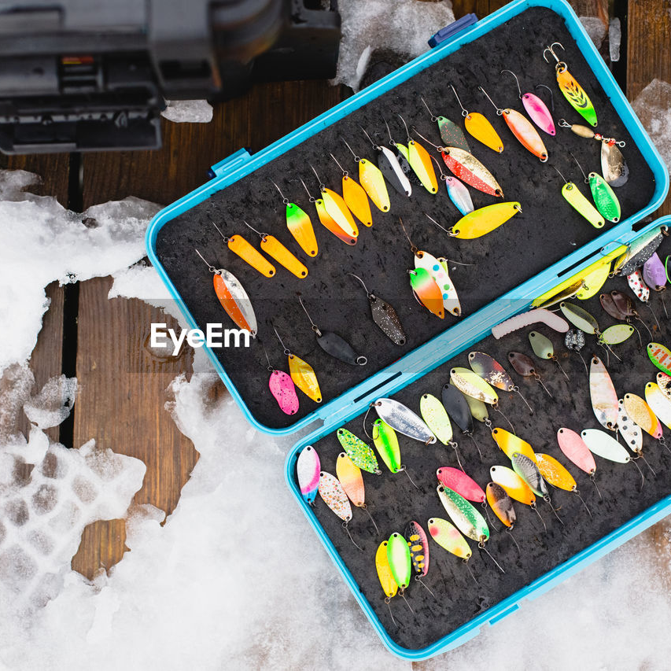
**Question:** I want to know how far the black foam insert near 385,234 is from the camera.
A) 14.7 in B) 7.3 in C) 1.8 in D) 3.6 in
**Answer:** A

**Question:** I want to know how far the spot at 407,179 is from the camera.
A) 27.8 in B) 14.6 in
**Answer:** B

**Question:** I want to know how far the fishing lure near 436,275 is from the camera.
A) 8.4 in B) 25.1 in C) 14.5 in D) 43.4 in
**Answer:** C

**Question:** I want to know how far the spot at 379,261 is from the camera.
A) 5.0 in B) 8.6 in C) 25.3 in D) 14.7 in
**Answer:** D

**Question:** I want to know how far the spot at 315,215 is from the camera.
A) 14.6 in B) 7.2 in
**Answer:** A

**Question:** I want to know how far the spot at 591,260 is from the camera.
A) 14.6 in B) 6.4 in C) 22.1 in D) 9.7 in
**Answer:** A

